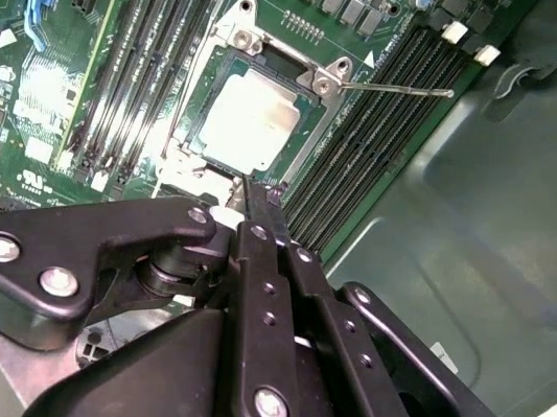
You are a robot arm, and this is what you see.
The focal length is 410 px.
the cpu real width:
4.3 centimetres
the cpu depth:
21.2 centimetres
